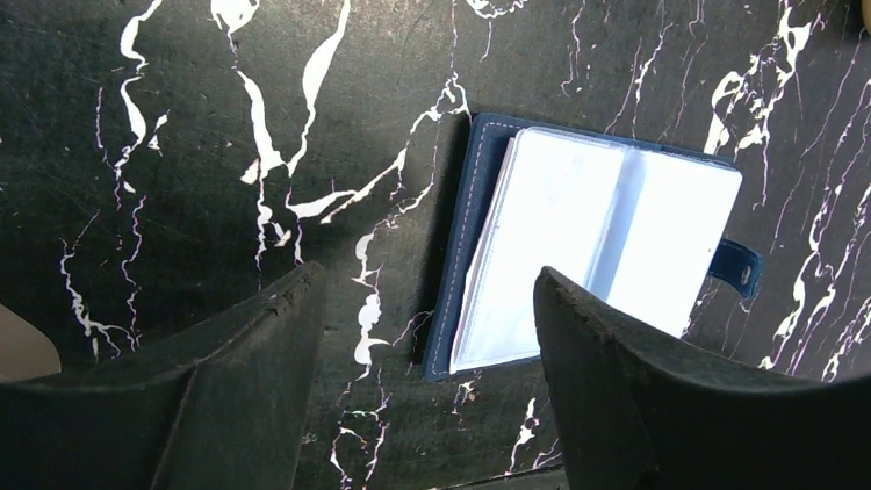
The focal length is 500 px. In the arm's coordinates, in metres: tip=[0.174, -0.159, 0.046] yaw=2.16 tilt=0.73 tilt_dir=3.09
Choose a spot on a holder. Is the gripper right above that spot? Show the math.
Holder: pixel (453, 286)
Where the gripper would land: (385, 241)
Gap right in the picture ≈ 0.022 m
Gap up in the picture ≈ -0.017 m
Picture right, in the arm's axes = (cos(yaw), sin(yaw)) = (cos(2.16), sin(2.16)) = (-0.556, 0.831)
Picture up, in the arm's axes = (-sin(yaw), cos(yaw)) = (-0.831, -0.556)
Move = gap right × picture right + gap up × picture up = 0.022 × (-0.556, 0.831) + (-0.017) × (-0.831, -0.556) = (0.002, 0.028) m
Goal = tip + move = (0.174, -0.159) + (0.002, 0.028) = (0.176, -0.131) m
Distance to move = √(0.002² + 0.028²) = 0.028 m
Lined up (within 0.02 m)? 0.028 ≥ 0.02, so no
